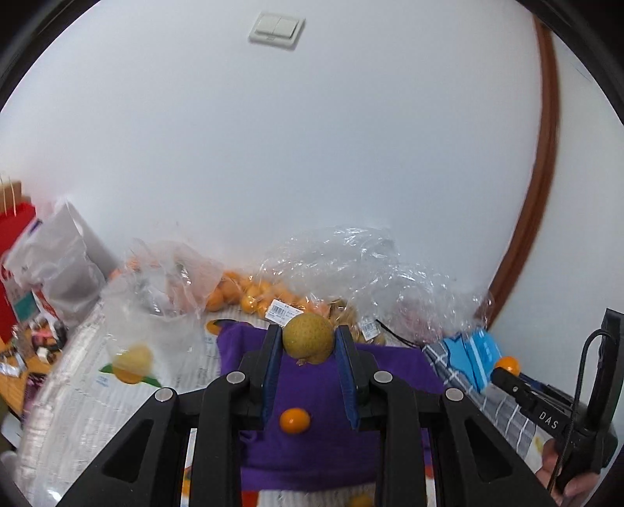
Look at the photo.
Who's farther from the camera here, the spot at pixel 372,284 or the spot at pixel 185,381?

It would be the spot at pixel 372,284.

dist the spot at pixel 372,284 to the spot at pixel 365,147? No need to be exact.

That's roughly 27 cm.

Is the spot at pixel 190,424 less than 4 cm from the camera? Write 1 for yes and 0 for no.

0

